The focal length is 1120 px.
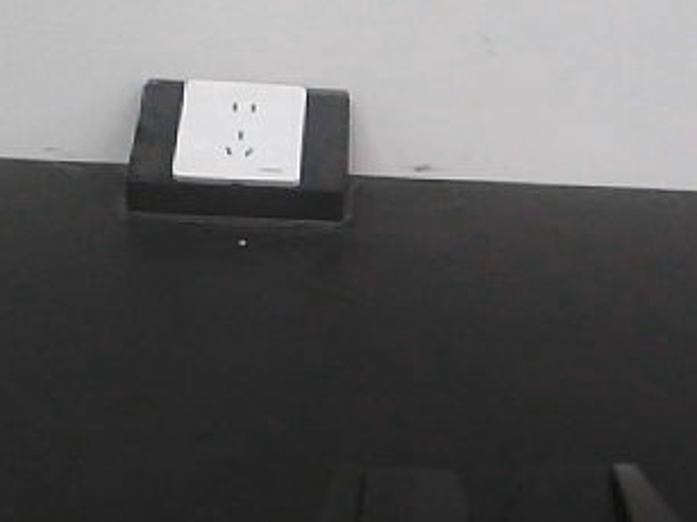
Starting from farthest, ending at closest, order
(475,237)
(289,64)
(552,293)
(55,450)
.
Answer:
(289,64) → (475,237) → (552,293) → (55,450)

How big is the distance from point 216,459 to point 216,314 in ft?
0.46

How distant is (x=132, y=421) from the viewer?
55.8cm

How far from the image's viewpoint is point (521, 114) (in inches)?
32.72

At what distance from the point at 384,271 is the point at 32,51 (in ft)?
1.01

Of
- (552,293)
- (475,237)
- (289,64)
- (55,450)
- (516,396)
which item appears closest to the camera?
(55,450)

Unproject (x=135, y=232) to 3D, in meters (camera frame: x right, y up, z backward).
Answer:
(-0.137, 0.019, -0.751)

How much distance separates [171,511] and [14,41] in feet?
1.46

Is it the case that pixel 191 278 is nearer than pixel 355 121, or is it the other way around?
pixel 191 278

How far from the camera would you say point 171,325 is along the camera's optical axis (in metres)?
0.64

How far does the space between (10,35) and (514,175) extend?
373mm

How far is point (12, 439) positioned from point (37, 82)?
362mm

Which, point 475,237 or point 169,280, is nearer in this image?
point 169,280

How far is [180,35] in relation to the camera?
31.98 inches

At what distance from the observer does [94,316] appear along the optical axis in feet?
2.13

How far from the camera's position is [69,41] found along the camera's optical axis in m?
0.82

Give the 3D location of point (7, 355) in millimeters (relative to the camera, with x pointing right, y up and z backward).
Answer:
(-175, -49, -610)

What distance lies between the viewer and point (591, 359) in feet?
2.02

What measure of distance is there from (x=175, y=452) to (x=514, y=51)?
0.42 meters

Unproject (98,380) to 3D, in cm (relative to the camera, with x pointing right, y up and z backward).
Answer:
(-12.5, -6.1, -59.1)

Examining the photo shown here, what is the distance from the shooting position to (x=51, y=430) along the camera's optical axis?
1.802 ft

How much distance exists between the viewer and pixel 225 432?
21.62 inches
